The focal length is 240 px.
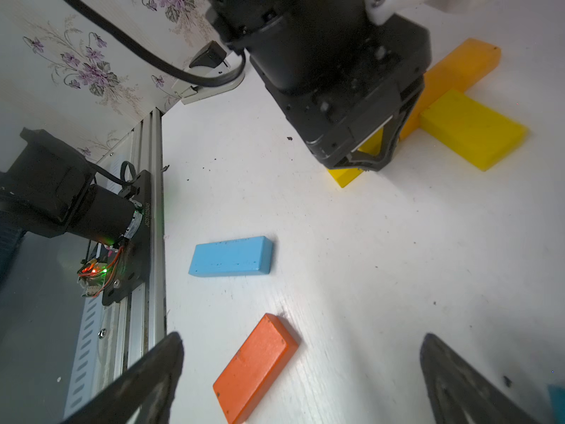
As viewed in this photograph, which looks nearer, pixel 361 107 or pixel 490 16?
pixel 361 107

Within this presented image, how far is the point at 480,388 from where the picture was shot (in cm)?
6.3

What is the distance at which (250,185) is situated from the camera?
0.268 m

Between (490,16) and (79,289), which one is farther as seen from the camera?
(79,289)

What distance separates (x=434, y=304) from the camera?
0.135 meters

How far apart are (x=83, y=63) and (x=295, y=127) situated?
1.840ft

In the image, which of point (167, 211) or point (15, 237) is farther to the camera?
point (15, 237)

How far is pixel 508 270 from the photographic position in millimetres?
124

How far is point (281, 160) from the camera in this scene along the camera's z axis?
259 mm

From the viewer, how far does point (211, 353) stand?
20.1 cm

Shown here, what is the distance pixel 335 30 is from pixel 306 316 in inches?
6.36

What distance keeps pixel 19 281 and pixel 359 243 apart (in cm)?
68.0

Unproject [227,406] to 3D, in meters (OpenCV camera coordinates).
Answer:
(-0.036, 0.121, 0.161)

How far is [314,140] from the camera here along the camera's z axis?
4.43 inches

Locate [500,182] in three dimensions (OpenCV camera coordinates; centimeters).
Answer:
(13.9, -1.8, 14.3)

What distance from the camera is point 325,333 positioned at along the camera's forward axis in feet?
0.528

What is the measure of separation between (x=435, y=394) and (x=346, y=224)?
0.117 metres

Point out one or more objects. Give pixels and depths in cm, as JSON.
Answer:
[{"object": "desk", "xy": [395, 256], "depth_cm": 15.7}]
